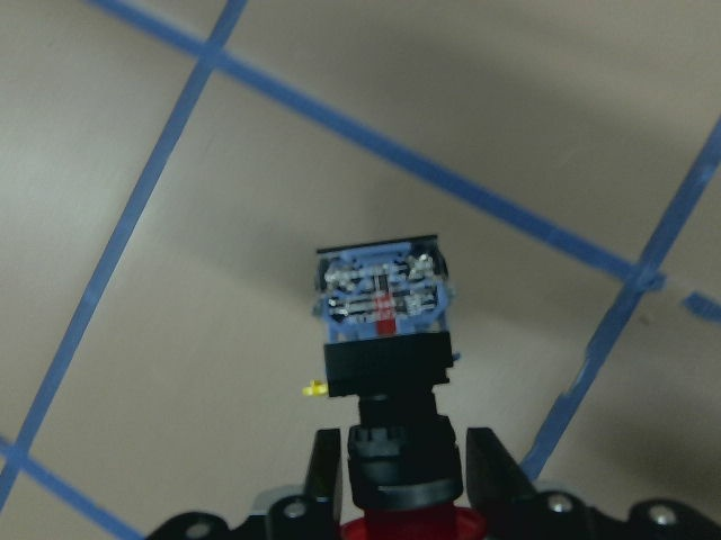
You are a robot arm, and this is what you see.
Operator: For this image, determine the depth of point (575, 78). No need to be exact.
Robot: That's 24 cm.
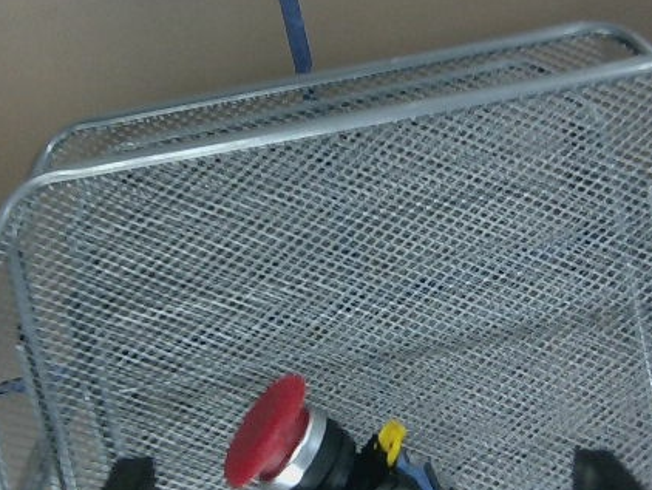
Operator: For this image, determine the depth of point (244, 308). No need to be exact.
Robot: That's 39 cm.
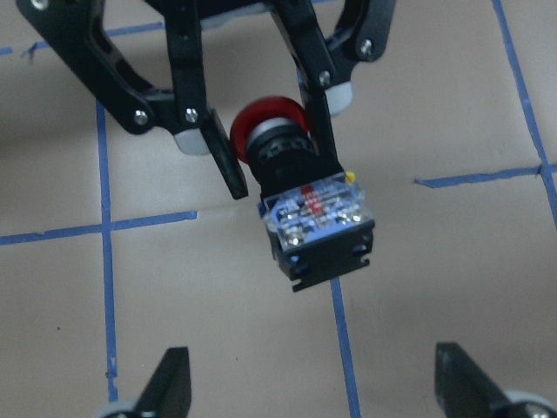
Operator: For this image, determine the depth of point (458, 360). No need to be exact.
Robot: That's 13 cm.
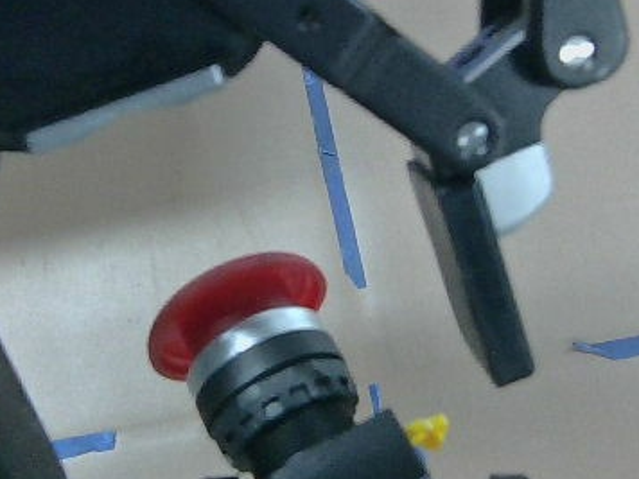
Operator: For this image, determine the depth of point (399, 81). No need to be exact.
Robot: That's 12 cm.
